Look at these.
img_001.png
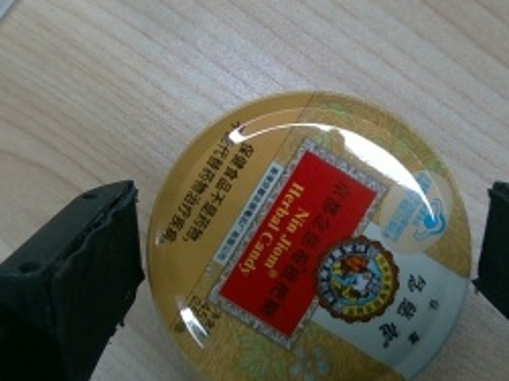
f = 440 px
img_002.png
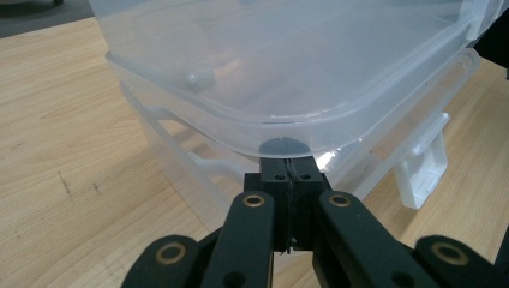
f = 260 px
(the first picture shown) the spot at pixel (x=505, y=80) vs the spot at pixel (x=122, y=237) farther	The spot at pixel (x=505, y=80)
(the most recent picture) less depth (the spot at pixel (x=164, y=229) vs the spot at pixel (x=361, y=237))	The spot at pixel (x=361, y=237)
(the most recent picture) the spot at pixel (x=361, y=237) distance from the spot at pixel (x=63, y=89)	37 centimetres
